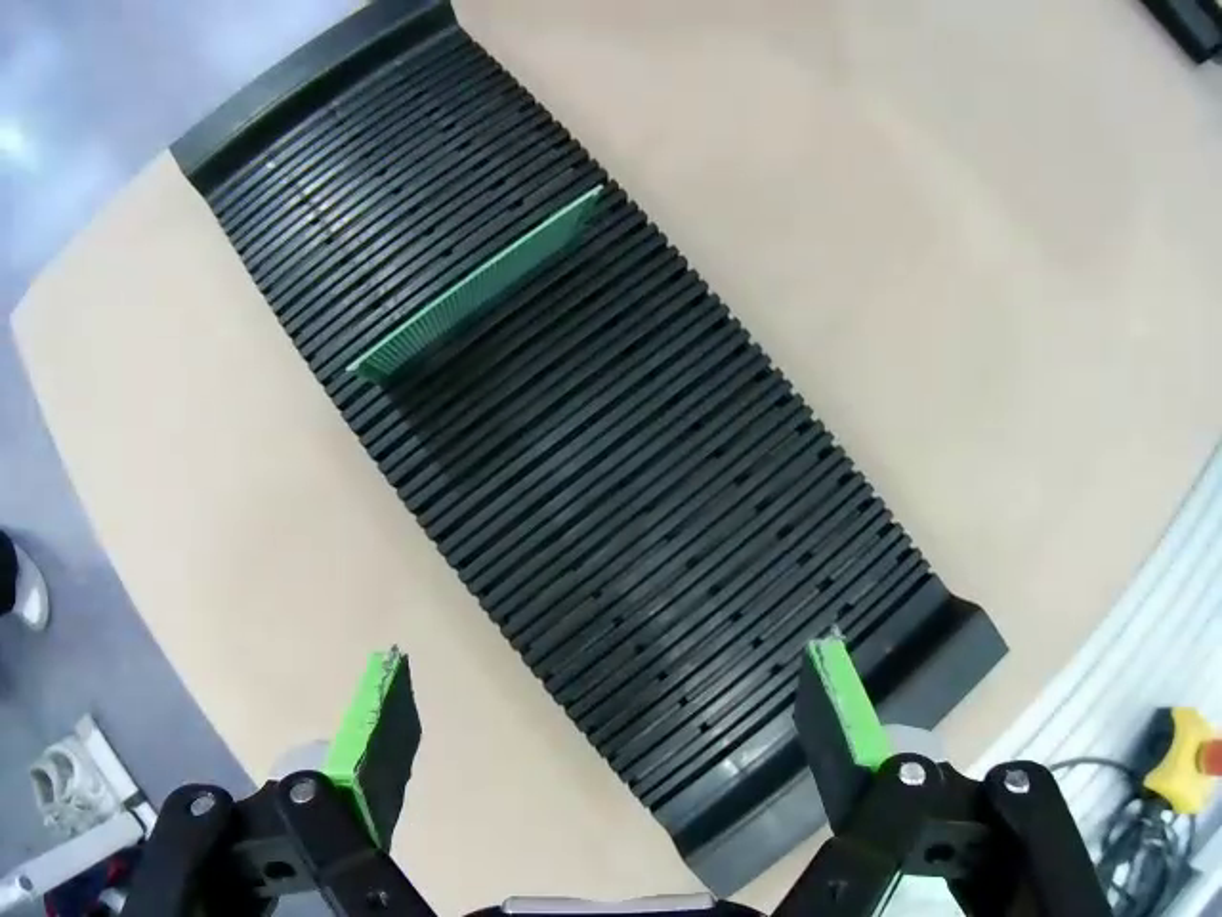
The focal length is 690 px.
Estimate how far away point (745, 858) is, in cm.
26.8
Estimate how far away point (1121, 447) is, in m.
0.348
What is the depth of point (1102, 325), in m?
0.357
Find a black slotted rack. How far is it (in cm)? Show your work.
Position in the image: (600, 449)
Opposite edges: (431, 538), (720, 302)
Apparent size = sqrt((720 - 431)**2 + (538 - 302)**2) = 373 px
True size ~ 17.7 cm
Distance = focal length * true size / apparent size = 690 * 17.7 / 373 = 32.7 cm
